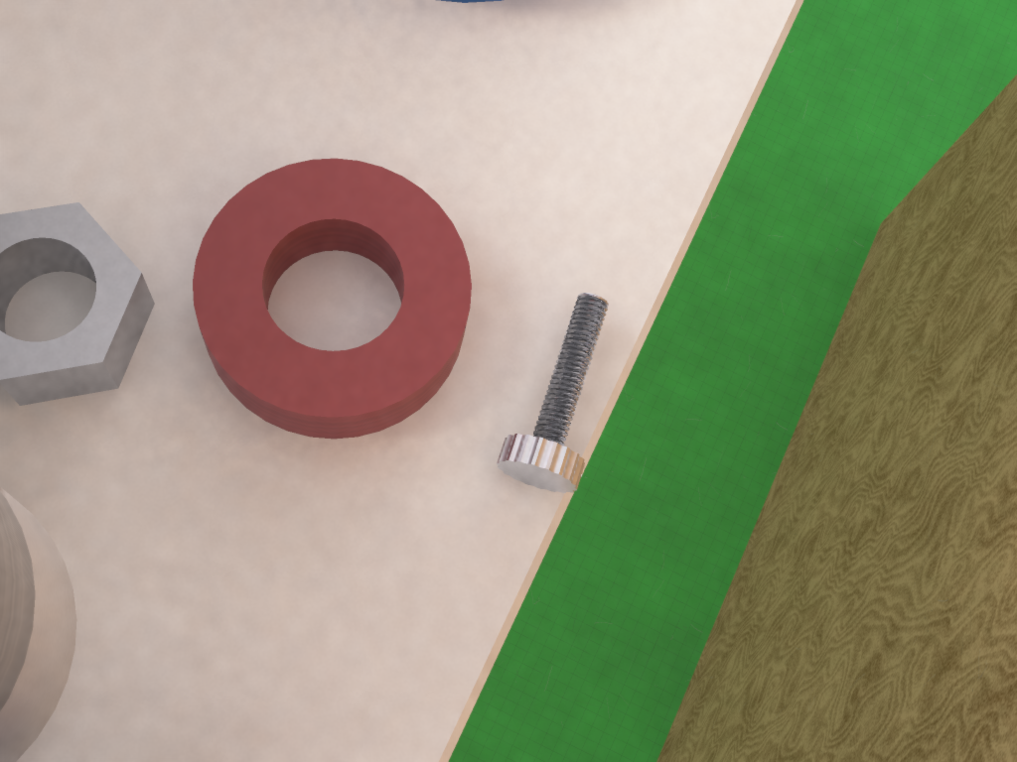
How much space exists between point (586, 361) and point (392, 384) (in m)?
0.05

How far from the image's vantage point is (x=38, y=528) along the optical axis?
287mm

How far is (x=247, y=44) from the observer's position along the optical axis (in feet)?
1.12

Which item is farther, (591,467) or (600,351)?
(591,467)

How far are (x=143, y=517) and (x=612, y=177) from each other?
141mm

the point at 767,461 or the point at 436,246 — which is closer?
the point at 436,246

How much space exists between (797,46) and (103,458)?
35.90 inches

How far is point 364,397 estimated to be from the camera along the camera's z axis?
298 millimetres

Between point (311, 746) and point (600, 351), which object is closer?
point (311, 746)

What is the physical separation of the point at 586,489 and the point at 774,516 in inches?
5.36

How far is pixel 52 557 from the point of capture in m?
0.28

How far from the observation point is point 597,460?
3.231ft

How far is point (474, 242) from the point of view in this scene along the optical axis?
0.33 meters

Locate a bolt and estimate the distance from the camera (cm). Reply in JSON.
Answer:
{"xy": [557, 409], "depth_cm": 30.9}

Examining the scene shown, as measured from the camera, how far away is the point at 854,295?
1.03 m

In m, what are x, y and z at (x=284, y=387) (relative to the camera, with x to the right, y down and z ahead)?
(-0.049, 0.001, 0.297)

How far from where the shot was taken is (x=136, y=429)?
1.017ft

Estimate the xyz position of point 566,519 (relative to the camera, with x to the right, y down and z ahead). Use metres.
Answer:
(0.042, 0.100, 0.970)
